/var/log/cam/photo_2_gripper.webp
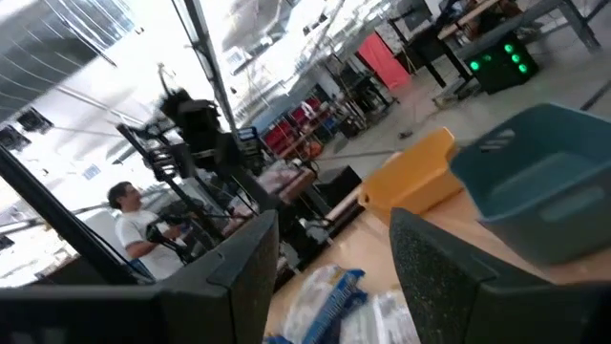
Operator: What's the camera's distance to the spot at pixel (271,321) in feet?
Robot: 2.1
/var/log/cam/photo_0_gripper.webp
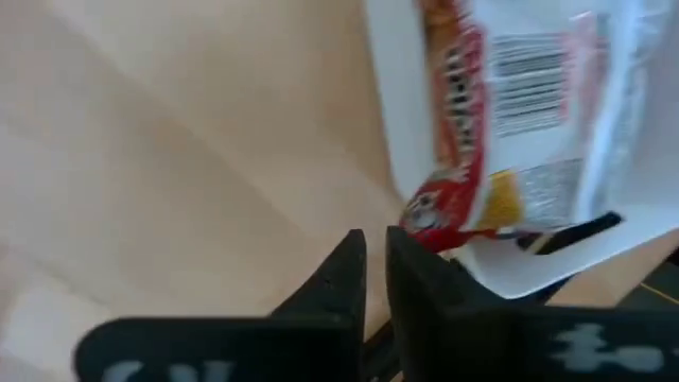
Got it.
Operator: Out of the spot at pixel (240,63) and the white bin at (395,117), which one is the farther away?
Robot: white bin at (395,117)
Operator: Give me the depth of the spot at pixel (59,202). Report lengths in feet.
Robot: 0.5
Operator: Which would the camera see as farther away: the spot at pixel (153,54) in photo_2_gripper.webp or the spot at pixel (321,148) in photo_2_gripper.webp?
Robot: spot at pixel (321,148) in photo_2_gripper.webp
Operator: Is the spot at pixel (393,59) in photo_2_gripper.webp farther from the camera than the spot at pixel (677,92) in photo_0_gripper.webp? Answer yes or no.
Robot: Yes
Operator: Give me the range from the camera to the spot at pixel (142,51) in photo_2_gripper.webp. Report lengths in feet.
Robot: 11.1
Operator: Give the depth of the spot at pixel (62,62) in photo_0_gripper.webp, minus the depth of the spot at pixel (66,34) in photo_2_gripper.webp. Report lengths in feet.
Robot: -7.7
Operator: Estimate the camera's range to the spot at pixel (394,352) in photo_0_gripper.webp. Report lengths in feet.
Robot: 0.7
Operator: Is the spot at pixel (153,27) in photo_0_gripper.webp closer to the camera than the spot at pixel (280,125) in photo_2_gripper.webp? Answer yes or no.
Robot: Yes
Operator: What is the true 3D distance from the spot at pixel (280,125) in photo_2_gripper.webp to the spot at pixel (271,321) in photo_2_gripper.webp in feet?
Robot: 15.1
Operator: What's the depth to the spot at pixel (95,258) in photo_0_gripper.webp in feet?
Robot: 0.6
